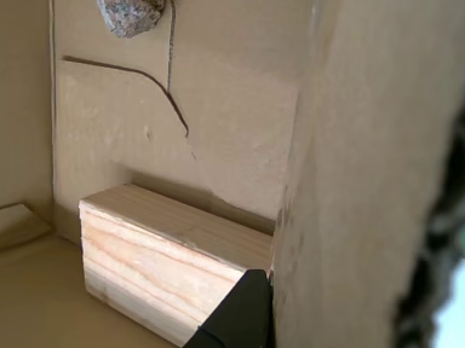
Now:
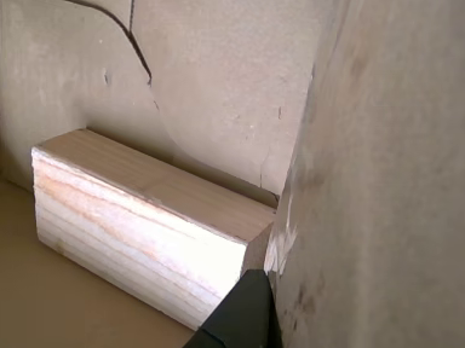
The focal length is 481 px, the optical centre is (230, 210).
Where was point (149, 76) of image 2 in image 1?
[186, 129]
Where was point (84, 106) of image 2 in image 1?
[128, 163]
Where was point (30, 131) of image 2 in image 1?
[82, 188]
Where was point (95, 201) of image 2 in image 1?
[136, 248]
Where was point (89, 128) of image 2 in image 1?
[133, 183]
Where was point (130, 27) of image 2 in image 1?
[168, 86]
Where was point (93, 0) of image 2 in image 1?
[136, 66]
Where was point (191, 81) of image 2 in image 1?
[225, 131]
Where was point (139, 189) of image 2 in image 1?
[177, 233]
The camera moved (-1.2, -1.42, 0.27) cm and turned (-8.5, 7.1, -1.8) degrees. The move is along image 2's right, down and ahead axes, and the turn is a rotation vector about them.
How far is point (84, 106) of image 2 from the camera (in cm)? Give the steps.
In image 1: (128, 163)
Lens distortion: small
Corrected for the turn = (128, 163) rotated by (8.5, -7.1, 1.8) degrees = (63, 82)
Parallax in y = 82 - 106 = -24 px
Pixels from centre = 82 - 210 = -128 px
Depth = (focal length * move down - pixels from centre * move ahead) / parallax = (481 * (-1.42) - (-128) * 0.27) / (-24) = (-683.02 - (-34.56)) / (-24) = -648.46 / (-24) = 27.0 cm
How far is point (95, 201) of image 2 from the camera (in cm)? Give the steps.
In image 1: (136, 248)
Lens distortion: small
Corrected for the turn = (136, 248) rotated by (8.5, -7.1, 1.8) degrees = (72, 172)
Parallax in y = 172 - 201 = -29 px
Pixels from centre = 172 - 210 = -38 px
Depth = (focal length * move down - pixels from centre * move ahead) / parallax = (481 * (-1.42) - (-38) * 0.27) / (-29) = (-683.02 - (-10.26)) / (-29) = -672.76 / (-29) = 23.2 cm
